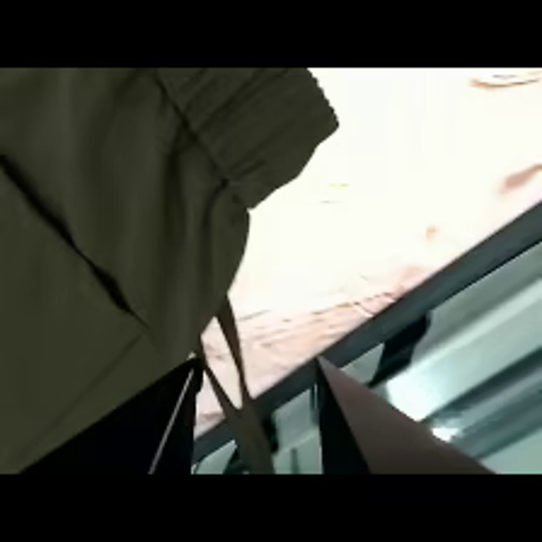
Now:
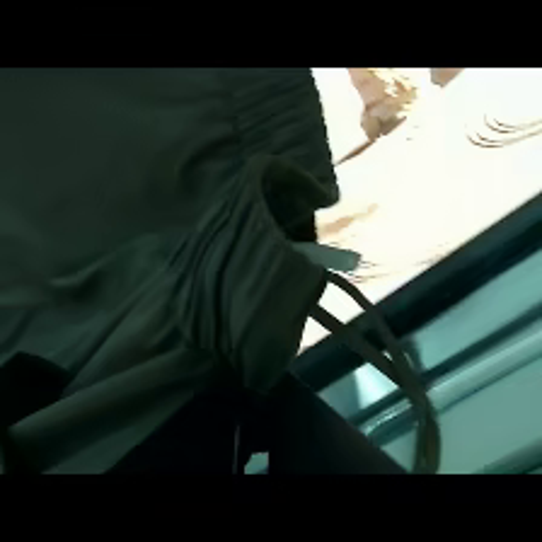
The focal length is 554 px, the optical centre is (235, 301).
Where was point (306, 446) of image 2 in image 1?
on the gripper
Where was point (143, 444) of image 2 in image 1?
on the gripper
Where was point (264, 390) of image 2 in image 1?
on the gripper
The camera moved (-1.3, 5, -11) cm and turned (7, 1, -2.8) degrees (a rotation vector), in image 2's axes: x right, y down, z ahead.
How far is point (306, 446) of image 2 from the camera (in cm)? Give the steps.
Same point in image 1: it moves with the camera, so can't triangulate
Depth by eye ≈ 11.0 cm
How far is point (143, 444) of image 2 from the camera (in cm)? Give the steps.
Same point in image 1: it moves with the camera, so can't triangulate
Depth by eye ≈ 11.0 cm
